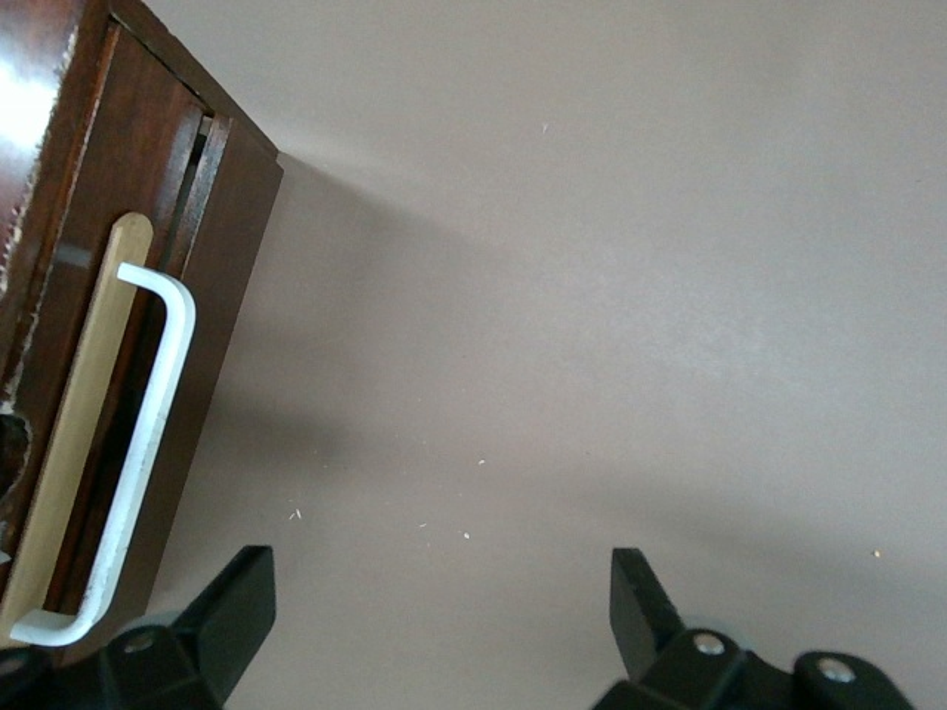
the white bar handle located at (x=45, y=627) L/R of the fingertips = left
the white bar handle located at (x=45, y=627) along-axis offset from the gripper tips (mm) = 72
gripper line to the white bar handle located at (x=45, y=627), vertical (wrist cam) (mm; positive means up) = -57
